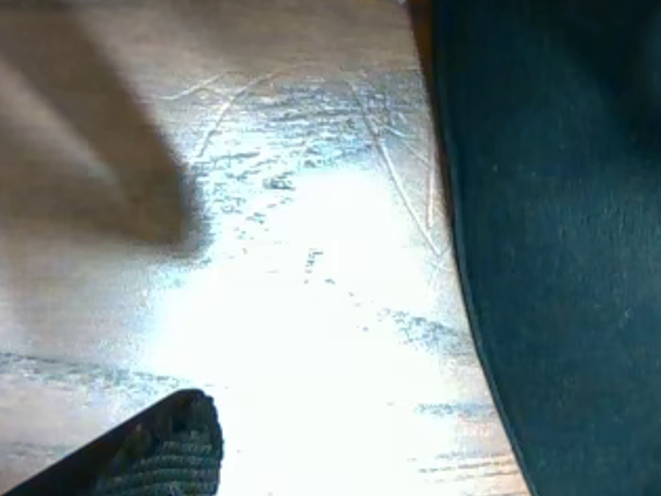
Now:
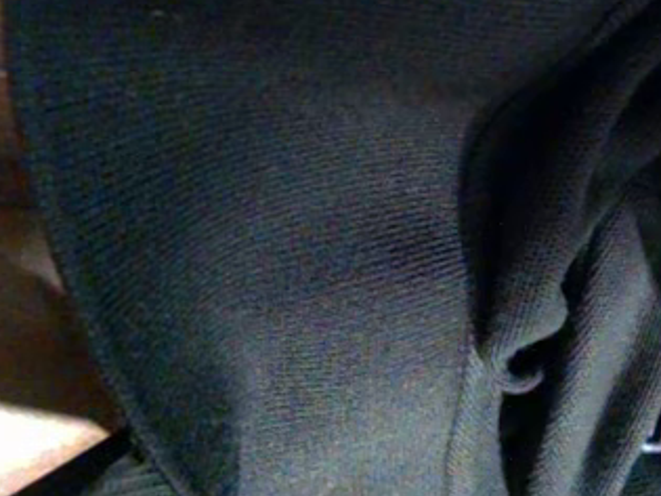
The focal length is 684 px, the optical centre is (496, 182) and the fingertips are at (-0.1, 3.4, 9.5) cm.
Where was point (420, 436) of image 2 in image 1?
out of view
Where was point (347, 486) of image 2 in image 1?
[641, 320]
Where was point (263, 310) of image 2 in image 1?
[568, 176]
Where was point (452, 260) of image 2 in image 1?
out of view
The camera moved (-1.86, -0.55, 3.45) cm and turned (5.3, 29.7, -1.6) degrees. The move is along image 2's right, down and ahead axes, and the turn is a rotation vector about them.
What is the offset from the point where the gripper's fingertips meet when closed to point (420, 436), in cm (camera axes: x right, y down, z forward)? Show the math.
In image 1: out of view, so can't triangulate
Depth ≈ 10.8 cm
Right of the camera = (x − centre x) × depth / focal length = (420 − 496) × 10.8 / 684 = -1.2 cm
Down from the camera = (y − centre y) × depth / focal length = (436 − 182) × 10.8 / 684 = 4.0 cm
Offset = (right, down, depth) − fingertips = (-1.2, 4.0, 10.8) − (-0.1, 3.4, 9.5) = (-1.1, 0.6, 1.3) cm
Would the fingertips close on that exact spot? maybe
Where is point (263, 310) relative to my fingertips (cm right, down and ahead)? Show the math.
In image 1: (568, 176)
Lens distortion: small
Without the rotation = (568, 176) rotated by (-5.3, -29.7, 1.6) degrees = (194, 240)
Disparity in y = 240 − 310 = -70 px
Pixels from centre = 240 − 182 = 58 px
Depth = (focal length × move down − pixels from centre × move ahead) / disparity = (684 × (-0.55) − 58 × 3.45) / (-70) = (-376.2 − 200.1) / (-70) = -576.3 / (-70) = 8.2 cm
Right of the camera = (x − centre x) × depth / focal length = (263 − 496) × 8.2 / 684 = -2.8 cm
Down from the camera = (y − centre y) × depth / focal length = (310 − 182) × 8.2 / 684 = 1.5 cm
Offset = (right, down, depth) − fingertips = (-2.8, 1.5, 8.2) − (-0.1, 3.4, 9.5) = (-2.7, -1.9, -1.3) cm
Would the fingertips close on that exact spot? no
